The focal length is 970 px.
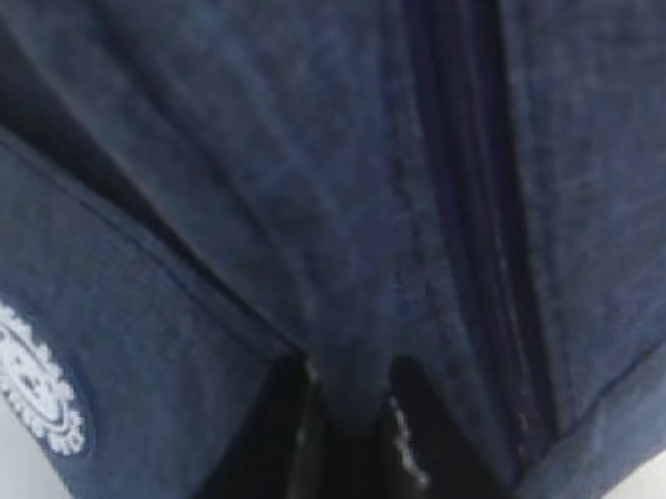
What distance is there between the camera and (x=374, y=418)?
0.334ft

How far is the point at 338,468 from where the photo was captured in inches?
3.78

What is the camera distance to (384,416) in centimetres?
10.1

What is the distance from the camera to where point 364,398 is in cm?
10.5

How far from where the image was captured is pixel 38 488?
25.4 centimetres

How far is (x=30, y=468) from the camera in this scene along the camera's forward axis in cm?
25.6
